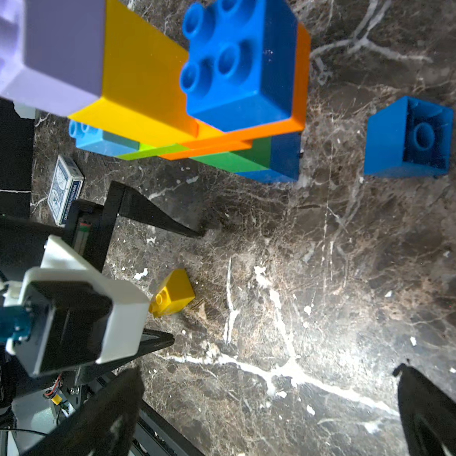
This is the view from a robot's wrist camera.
**How much more must the gripper move forward for its fingers to be level with the blue brick near 237,75 (mm)?**
about 19 mm

**teleop check: sideways distance from claw to the yellow lego brick near 174,295 (mm)?**
left by 89 mm

**how much further forward from the jaw tips to the yellow lego brick near 174,295
In mm, please.**
about 132 mm

